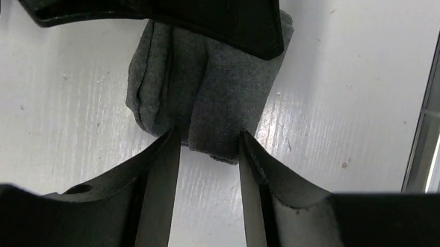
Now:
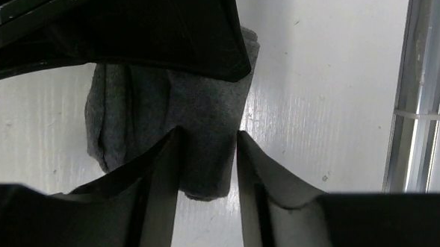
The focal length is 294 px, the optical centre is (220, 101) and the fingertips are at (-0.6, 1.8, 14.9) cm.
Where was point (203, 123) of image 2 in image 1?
[234, 91]
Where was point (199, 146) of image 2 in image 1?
[229, 112]
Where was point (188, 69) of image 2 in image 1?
[227, 40]
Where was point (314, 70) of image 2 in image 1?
[345, 59]
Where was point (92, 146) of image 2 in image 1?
[130, 97]
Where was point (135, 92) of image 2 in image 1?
[175, 57]
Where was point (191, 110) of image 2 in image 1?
[225, 80]
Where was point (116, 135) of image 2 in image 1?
[152, 91]
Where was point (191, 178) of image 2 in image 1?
[219, 142]
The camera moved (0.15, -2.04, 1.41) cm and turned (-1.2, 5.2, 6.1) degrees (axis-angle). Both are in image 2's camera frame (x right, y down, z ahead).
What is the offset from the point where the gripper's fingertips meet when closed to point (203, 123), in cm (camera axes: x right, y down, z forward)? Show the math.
In image 1: (234, 91)
Lens distortion: small
With the camera's turn undone = (234, 91) rotated by (1.2, -5.2, -6.1) degrees = (206, 85)
Parallax in y = 85 - 123 = -38 px
Pixels from centre = 85 - 101 = -16 px
Depth = (focal length × move down - pixels from centre × move ahead) / parallax = (294 × (-2.04) - (-16) × 1.41) / (-38) = (-599.76 - (-22.56)) / (-38) = -577.2 / (-38) = 15.2 cm
Right of the camera = (x - centre x) × depth / focal length = (203 - 220) × 15.2 / 294 = -0.9 cm
Down from the camera = (y - centre y) × depth / focal length = (123 - 101) × 15.2 / 294 = 1.1 cm
From the fingertips = (right, down, depth) - fingertips = (-0.9, 1.1, 15.2) - (-0.6, 1.8, 14.9) = (-0.3, -0.7, 0.3) cm
If I closed now, would that point be between the fingertips? maybe
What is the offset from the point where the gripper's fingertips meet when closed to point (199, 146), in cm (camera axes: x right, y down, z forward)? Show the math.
In image 1: (229, 112)
Lens distortion: small
With the camera's turn undone = (229, 112) rotated by (1.2, -5.2, -6.1) degrees = (203, 106)
Parallax in y = 106 - 146 = -40 px
Pixels from centre = 106 - 101 = 5 px
Depth = (focal length × move down - pixels from centre × move ahead) / parallax = (294 × (-2.04) - 5 × 1.41) / (-40) = (-599.76 - 7.05) / (-40) = -606.81 / (-40) = 15.2 cm
Right of the camera = (x - centre x) × depth / focal length = (199 - 220) × 15.2 / 294 = -1.1 cm
Down from the camera = (y - centre y) × depth / focal length = (146 - 101) × 15.2 / 294 = 2.3 cm
From the fingertips = (right, down, depth) - fingertips = (-1.1, 2.3, 15.2) - (-0.6, 1.8, 14.9) = (-0.5, 0.5, 0.3) cm
If I closed now, would that point be between the fingertips? yes
